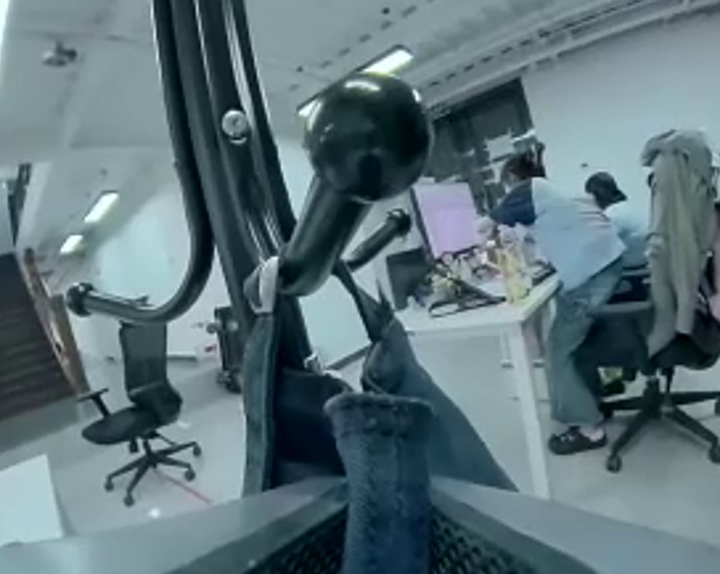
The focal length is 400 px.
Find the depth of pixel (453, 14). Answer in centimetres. 266.7 cm
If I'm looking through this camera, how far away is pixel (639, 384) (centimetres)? 179.8 cm
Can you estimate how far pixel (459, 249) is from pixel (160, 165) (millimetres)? 4037 mm
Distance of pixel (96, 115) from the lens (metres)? 3.089 m
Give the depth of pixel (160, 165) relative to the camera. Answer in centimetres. 439.3 cm
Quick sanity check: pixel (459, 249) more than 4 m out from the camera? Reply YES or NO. NO
